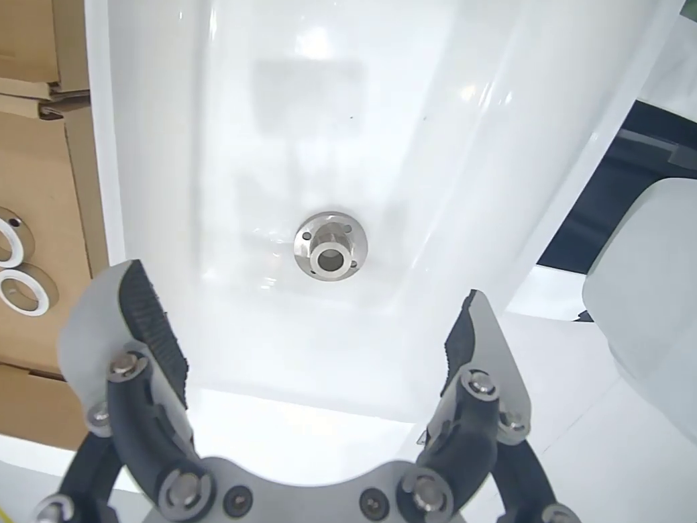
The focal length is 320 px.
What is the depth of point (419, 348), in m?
0.302
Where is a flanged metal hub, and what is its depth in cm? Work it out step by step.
Location: (329, 245)
Edge pixels: (292, 246), (367, 246)
Size in the image = 367 - 292 = 75 px
Physical size ~ 5.6 cm
Depth = focal length * physical size / size in the image = 320 * 5.6 / 75 = 23.9 cm
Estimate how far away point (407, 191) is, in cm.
22.5
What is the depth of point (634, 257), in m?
0.256
